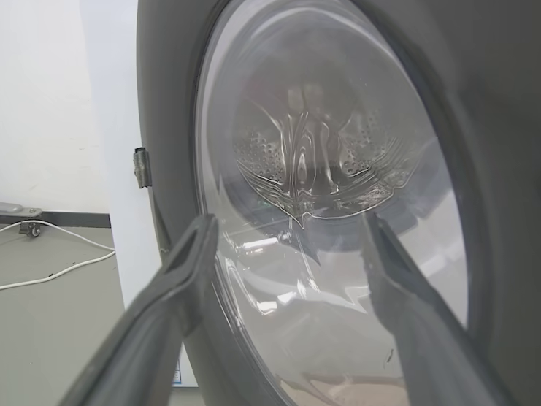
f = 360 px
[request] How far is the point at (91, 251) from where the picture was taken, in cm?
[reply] Around 107.3 cm.
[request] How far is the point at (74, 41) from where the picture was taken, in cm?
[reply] Around 93.5 cm.
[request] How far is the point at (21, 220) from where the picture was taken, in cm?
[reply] Around 114.8 cm.
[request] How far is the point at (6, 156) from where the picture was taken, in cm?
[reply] Around 109.1 cm.
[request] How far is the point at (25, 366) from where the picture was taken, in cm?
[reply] Around 72.1 cm.
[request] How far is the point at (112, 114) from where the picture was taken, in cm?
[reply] Around 42.9 cm.
